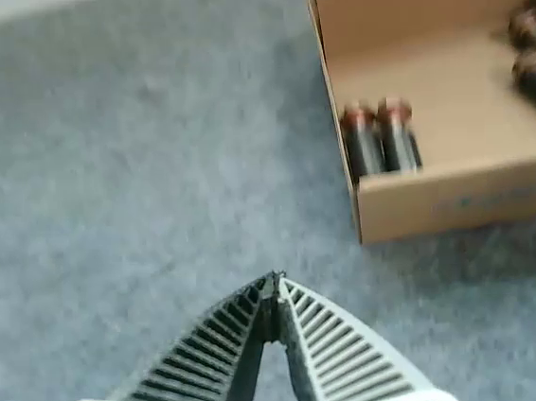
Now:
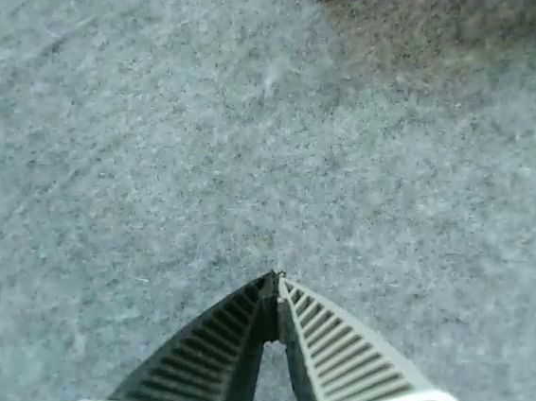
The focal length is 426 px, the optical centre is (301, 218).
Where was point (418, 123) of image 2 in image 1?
[438, 339]
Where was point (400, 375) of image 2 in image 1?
on the gripper
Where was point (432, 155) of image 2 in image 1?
[451, 366]
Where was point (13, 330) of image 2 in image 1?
out of view
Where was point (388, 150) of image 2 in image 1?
[416, 360]
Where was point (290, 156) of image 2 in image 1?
hidden
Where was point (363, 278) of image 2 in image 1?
out of view
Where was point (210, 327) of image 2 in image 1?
on the gripper
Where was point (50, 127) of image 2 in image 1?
[158, 327]
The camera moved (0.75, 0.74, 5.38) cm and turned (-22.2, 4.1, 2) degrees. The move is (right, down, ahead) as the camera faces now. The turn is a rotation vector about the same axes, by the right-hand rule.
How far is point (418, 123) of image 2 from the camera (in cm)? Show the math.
Same point in image 1: (438, 339)
Lens distortion: small
With the camera's turn undone = (438, 339) rotated by (22.2, -4.1, -2) degrees = (402, 166)
Shift in y = 166 - 123 = 43 px
Pixels from centre = 166 - 218 = -52 px
Depth = (focal length · move down - pixels from centre · move ahead) / shift = (426 · 0.74 - (-52) · 5.38) / 43 = (315.24 - (-279.76)) / 43 = 595 / 43 = 13.8 cm
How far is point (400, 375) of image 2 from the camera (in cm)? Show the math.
Same point in image 1: it moves with the camera, so can't triangulate
Estimated depth ≈ 8.8 cm
